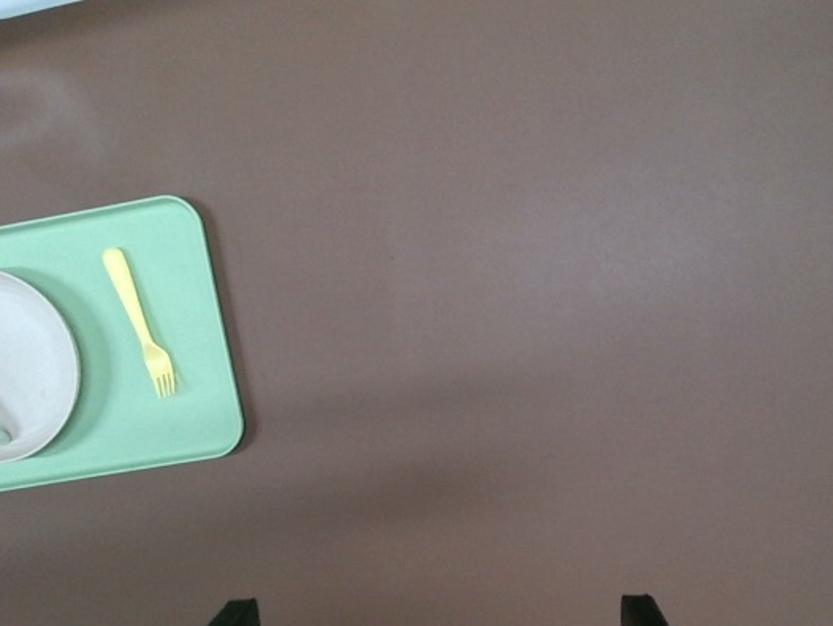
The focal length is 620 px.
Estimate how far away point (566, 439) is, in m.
0.606
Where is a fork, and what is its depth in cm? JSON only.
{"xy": [138, 320], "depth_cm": 61.6}
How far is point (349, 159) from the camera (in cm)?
59.0
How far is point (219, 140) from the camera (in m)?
0.596
